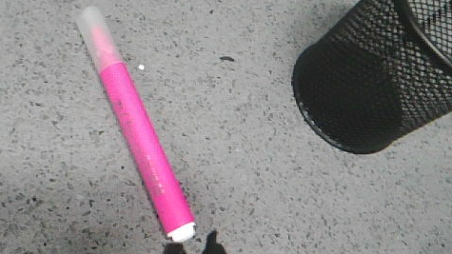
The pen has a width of 0.015 m.
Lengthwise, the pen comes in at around 0.133 m.
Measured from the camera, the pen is 0.228 m away.
